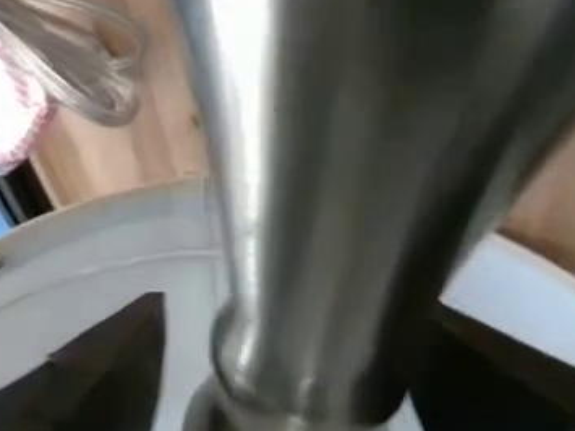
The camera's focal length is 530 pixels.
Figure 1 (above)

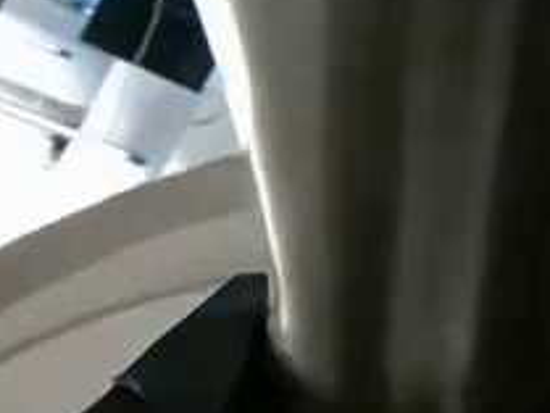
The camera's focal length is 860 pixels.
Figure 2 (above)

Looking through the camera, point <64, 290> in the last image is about 0.148 m away.
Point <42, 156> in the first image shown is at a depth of 0.273 m.
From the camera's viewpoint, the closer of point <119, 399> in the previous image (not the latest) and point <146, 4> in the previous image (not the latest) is point <119, 399> in the previous image (not the latest).
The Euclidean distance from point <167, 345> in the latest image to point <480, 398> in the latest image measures 0.030 m.
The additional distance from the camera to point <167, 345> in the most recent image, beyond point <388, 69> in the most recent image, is 0.023 m.
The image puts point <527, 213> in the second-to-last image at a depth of 0.201 m.
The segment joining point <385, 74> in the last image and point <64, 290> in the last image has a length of 0.101 m.
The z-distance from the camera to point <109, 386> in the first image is 0.067 m.
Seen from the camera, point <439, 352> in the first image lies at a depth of 0.088 m.
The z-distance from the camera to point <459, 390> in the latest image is 0.076 m.
